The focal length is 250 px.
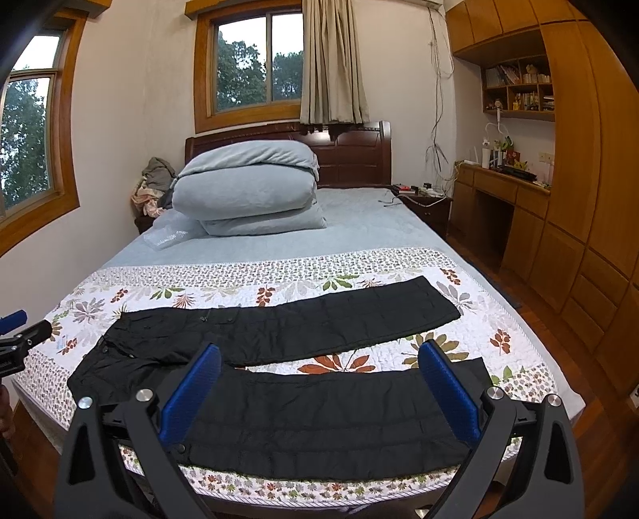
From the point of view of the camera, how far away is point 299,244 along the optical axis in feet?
3.331

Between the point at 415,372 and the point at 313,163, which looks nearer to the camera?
the point at 415,372

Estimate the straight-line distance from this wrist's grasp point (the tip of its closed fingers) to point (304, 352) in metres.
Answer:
0.384

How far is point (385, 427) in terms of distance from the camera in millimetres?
316

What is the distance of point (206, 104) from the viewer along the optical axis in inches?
65.30

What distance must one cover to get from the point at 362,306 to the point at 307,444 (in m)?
0.379

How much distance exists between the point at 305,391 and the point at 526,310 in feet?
4.986

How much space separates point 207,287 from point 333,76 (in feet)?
5.846

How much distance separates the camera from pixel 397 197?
1.752m

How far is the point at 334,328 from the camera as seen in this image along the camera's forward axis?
21.64 inches

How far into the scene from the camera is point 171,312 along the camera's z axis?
0.606m

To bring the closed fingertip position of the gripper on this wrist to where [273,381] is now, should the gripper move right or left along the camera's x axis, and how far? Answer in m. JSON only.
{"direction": "left", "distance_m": 0.085}

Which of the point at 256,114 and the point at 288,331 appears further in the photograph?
the point at 256,114

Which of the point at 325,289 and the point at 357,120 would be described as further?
the point at 357,120

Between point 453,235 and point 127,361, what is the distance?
2.314m

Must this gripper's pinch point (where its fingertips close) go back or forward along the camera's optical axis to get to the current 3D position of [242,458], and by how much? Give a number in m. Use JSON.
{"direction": "forward", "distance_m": 0.145}

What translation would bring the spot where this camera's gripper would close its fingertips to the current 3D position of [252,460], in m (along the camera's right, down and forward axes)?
(-0.101, 0.246, 0.146)

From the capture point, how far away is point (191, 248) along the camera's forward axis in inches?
41.29

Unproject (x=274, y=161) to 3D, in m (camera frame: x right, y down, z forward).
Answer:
(-0.207, -0.508, 1.042)

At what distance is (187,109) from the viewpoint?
1.642 meters

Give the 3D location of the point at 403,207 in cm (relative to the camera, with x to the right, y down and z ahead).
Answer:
(52.6, -39.4, 142.3)

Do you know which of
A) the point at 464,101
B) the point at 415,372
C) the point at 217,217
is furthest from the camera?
the point at 464,101

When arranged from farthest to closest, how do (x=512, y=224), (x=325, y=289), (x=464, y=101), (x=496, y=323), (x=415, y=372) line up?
(x=464, y=101)
(x=512, y=224)
(x=325, y=289)
(x=496, y=323)
(x=415, y=372)

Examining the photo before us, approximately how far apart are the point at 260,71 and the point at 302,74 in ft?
1.262

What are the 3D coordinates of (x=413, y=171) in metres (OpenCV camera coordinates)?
(0.841, -0.893, 1.952)

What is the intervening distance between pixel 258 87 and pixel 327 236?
171.8 centimetres

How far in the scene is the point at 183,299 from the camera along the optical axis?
0.706 metres
